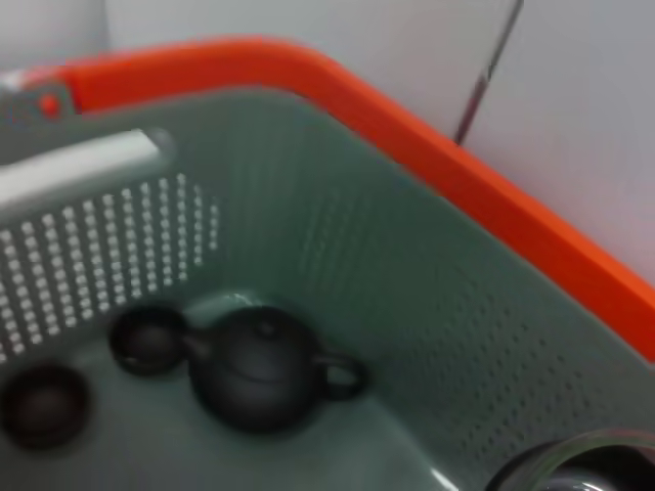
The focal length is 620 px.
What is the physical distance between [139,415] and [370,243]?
0.17 meters

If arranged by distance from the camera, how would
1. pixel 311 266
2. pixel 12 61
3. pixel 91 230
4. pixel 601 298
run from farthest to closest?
pixel 12 61, pixel 311 266, pixel 91 230, pixel 601 298

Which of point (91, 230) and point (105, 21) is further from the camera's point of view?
point (105, 21)

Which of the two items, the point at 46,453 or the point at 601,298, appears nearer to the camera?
the point at 601,298

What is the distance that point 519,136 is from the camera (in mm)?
289

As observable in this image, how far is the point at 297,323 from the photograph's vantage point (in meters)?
0.37

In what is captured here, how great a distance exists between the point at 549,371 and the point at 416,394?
97 millimetres

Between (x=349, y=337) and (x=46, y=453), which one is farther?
(x=349, y=337)

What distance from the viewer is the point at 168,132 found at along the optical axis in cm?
32.2

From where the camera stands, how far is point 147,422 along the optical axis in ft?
1.17

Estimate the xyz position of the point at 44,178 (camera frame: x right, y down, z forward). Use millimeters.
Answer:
(-148, -35, 319)

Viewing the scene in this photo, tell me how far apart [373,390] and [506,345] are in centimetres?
11.9

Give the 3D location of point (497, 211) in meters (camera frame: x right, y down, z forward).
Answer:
(0.072, -0.016, 0.272)

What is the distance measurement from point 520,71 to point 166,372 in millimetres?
260

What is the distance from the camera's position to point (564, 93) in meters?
0.27

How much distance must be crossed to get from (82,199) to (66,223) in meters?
0.01

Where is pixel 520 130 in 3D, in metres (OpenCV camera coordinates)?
(0.086, -0.054, 0.287)

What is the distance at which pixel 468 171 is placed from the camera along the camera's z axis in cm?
27.5

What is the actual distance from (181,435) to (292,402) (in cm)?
6.7

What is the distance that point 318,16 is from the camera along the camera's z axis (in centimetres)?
36.4

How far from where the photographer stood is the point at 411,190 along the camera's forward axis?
302 millimetres

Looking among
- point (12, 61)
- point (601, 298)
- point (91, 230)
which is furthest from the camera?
point (12, 61)

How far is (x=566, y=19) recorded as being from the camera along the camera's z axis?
25.4 centimetres
